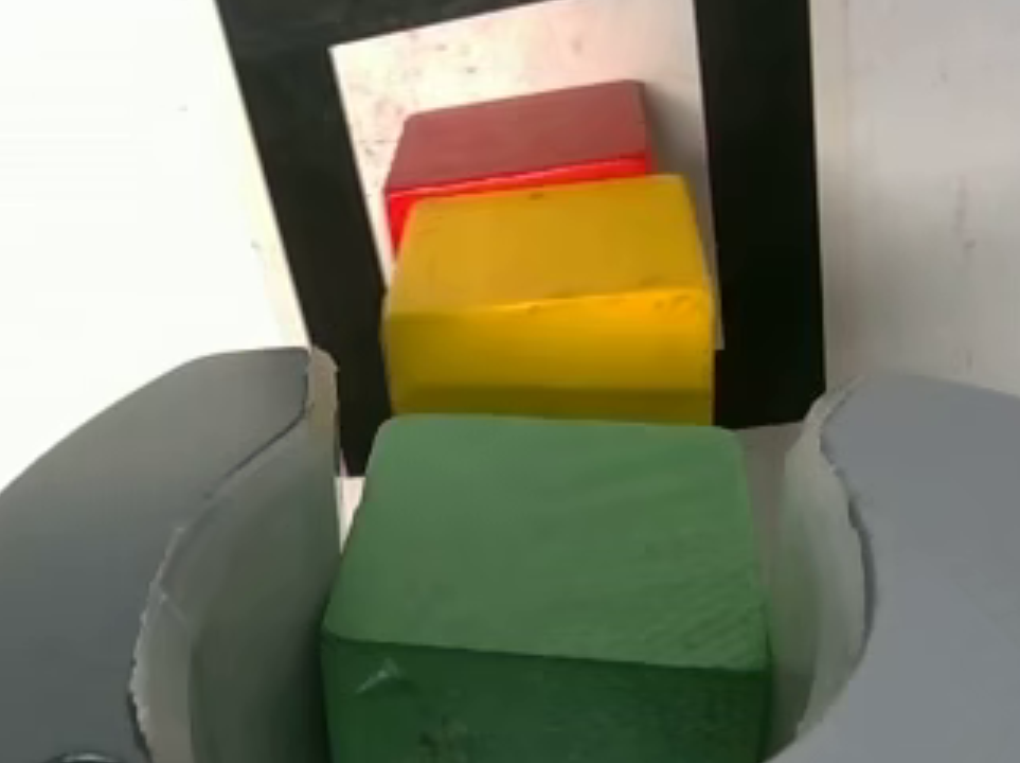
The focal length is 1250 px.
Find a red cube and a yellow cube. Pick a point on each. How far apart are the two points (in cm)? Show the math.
Red cube: at (589, 128), depth ≈ 19.5 cm
Yellow cube: at (564, 300), depth ≈ 15.2 cm
Offset in the image plane ≈ 3.5 cm
Depth offset = 19.5 - 15.2 = 4.3 cm
Distance = √(offset in the image plane² + depth offset²) = √(3.5² + 4.3²) = 5.5 cm
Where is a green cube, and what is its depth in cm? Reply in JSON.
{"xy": [541, 643], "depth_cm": 11.1}
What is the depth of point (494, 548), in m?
0.122
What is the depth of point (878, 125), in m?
0.211
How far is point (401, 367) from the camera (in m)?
0.161
